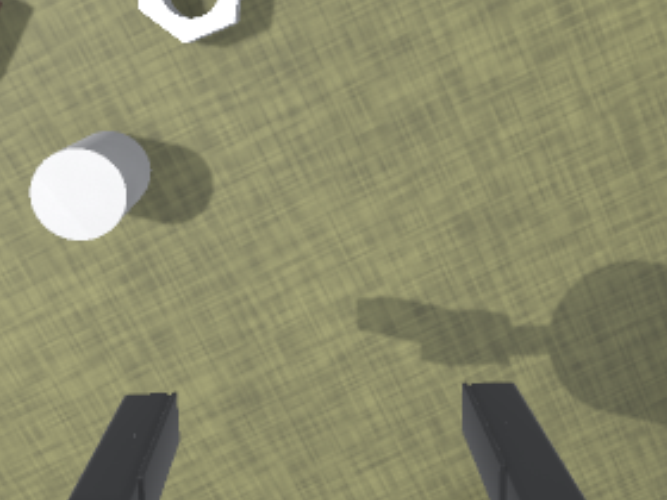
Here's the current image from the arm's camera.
(1) How much further from the lens than the cylinder at pixel (x=89, y=184) is the surface at (x=637, y=427)?
[1] 49 millimetres
[2] 162 millimetres
[3] 89 millimetres
[4] 294 millimetres
Solution: [3] 89 millimetres
(2) What's the front-to-back distance from the surface at (x=48, y=129) to the surface at (x=418, y=496), relative to the camera?
[1] 67 millimetres
[2] 48 millimetres
Solution: [1] 67 millimetres
(3) What depth does the camera see the surface at (x=494, y=298) at?
[1] 155 millimetres
[2] 256 millimetres
[3] 421 millimetres
Solution: [2] 256 millimetres
(4) Please determine how far apart the surface at (x=48, y=129) and the surface at (x=120, y=239) are.
[1] 49 millimetres
[2] 22 millimetres
[3] 107 millimetres
Solution: [1] 49 millimetres
